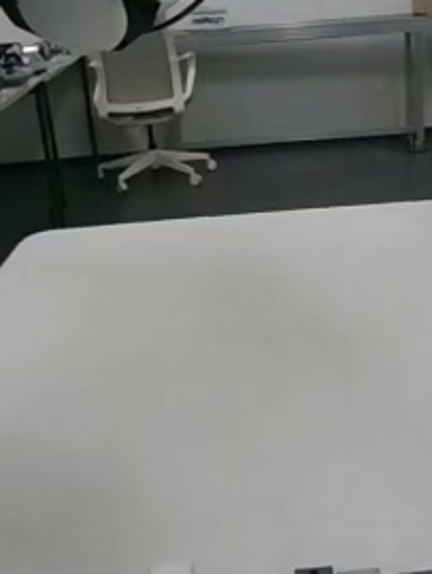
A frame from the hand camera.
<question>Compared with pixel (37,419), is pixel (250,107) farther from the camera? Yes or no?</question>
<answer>Yes.</answer>
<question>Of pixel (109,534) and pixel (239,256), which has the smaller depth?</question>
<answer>Pixel (109,534).</answer>
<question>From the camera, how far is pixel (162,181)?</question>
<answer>487 cm.</answer>
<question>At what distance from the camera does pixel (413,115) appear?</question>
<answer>517 cm.</answer>
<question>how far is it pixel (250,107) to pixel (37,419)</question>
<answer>475 cm.</answer>
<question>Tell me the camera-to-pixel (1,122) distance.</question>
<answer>529 cm.</answer>
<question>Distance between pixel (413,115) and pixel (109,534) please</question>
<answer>497 cm.</answer>
